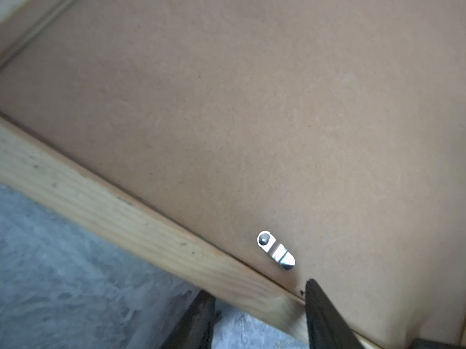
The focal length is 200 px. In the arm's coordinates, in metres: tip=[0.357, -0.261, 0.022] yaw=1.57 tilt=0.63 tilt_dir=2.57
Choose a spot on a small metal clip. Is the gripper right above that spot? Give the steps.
Small metal clip: pixel (275, 251)
Where the gripper would land: (257, 293)
Gap right in the image ≈ 0.010 m
Gap up in the image ≈ 0.018 m
Image right, in the arm's axes = (cos(yaw), sin(yaw)) = (cos(1.57), sin(1.57)) = (0.001, 1.000)
Image up, in the arm's axes = (-sin(yaw), cos(yaw)) = (-1.000, 0.001)
Move = gap right × image right + gap up × image up = 0.010 × (0.001, 1.000) + 0.018 × (-1.000, 0.001) = (-0.018, 0.010) m
Target = tip + move = (0.357, -0.261) + (-0.018, 0.010) = (0.339, -0.251) m
Length of the move = √((-0.018)² + 0.010²) = 0.021 m
Lined up (within 0.02 m)? 0.021 ≥ 0.02, so no
